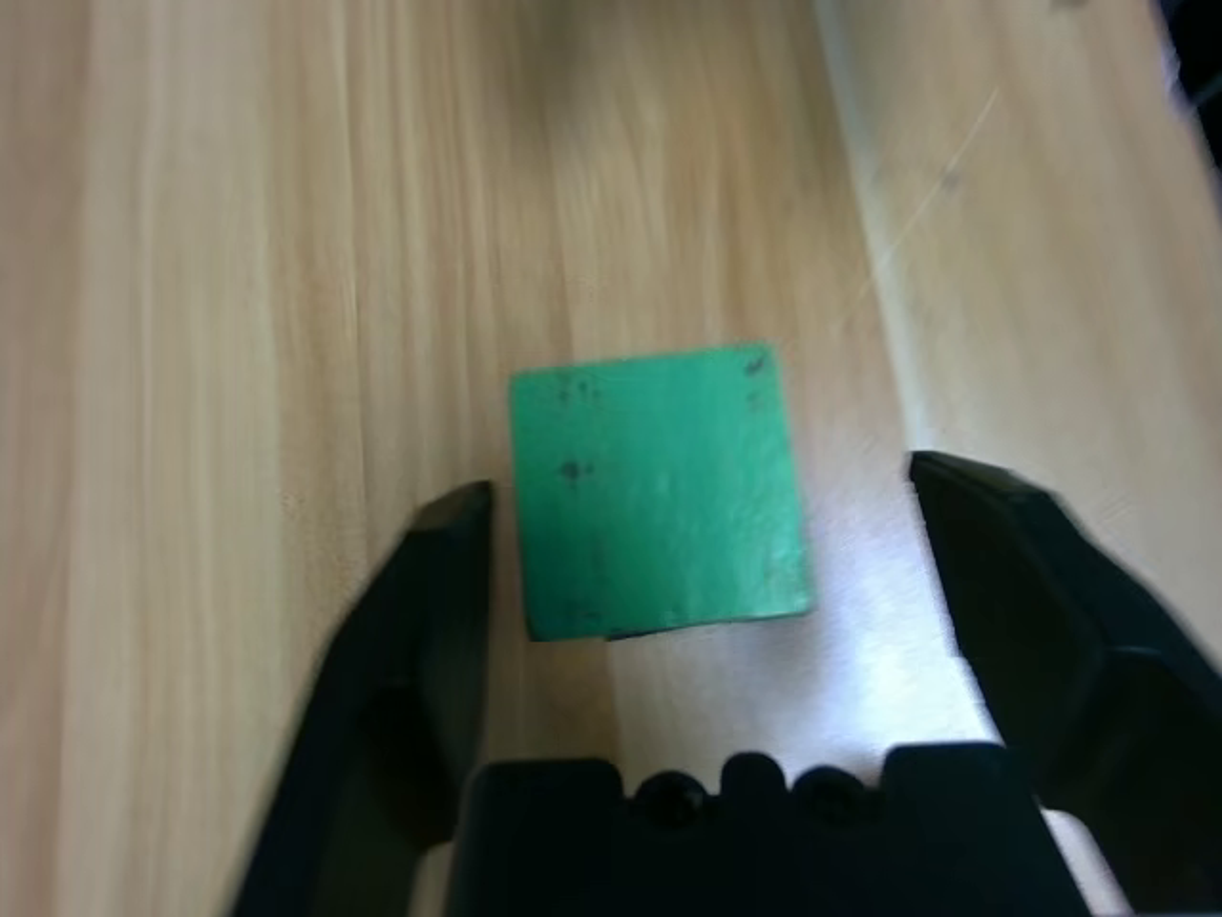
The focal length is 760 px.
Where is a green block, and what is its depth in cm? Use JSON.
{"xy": [659, 505], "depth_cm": 11.9}
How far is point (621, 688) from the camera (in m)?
0.184
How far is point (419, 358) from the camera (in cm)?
20.8
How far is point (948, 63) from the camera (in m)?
0.211
